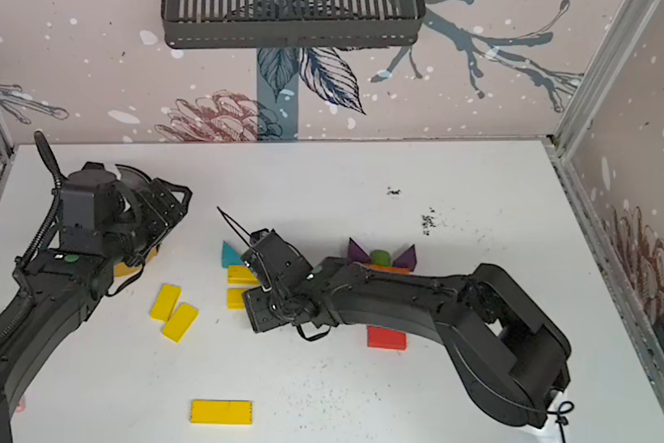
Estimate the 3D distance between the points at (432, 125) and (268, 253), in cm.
63.6
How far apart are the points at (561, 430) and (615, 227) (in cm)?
66.7
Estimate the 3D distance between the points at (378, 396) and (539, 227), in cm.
46.7
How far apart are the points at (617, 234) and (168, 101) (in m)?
0.899
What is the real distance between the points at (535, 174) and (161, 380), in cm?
83.3
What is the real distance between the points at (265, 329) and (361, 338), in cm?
17.3
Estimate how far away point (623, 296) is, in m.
1.049
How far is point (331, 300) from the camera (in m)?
0.696
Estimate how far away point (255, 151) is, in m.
1.257
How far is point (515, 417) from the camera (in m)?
0.535
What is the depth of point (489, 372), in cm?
52.6
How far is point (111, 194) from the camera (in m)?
0.691
